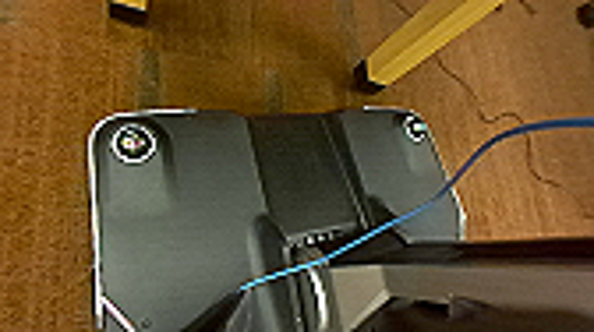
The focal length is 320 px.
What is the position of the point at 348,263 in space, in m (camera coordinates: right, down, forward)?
(0.059, 0.111, 0.365)

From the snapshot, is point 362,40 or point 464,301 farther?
point 362,40

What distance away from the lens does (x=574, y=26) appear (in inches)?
75.98

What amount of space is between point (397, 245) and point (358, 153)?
215 mm

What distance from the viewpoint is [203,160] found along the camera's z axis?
18.86 inches

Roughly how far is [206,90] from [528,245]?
0.75 metres

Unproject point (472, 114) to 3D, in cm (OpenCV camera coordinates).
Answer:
(70.1, -20.7, 128.3)

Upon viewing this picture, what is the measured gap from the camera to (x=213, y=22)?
0.88 meters

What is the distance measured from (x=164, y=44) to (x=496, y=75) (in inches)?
54.35

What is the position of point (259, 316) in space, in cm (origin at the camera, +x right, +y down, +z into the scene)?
(-4.8, 19.6, 41.9)

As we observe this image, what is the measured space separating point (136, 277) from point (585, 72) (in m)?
2.44

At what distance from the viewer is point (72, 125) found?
0.67 m

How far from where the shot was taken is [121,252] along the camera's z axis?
401 mm

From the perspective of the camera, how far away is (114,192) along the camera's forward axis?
1.376 ft

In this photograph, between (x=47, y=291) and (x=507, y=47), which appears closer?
(x=47, y=291)

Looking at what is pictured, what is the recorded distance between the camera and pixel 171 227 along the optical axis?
431mm

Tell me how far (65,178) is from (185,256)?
15.61 inches

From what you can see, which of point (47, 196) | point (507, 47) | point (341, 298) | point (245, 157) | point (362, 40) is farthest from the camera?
point (507, 47)

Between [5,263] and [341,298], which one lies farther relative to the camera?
[5,263]

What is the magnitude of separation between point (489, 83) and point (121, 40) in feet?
4.62

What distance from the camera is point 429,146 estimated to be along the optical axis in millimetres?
693

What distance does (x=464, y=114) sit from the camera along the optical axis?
1.27 metres

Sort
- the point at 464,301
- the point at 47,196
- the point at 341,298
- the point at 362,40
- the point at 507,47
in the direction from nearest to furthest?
1. the point at 464,301
2. the point at 341,298
3. the point at 47,196
4. the point at 362,40
5. the point at 507,47
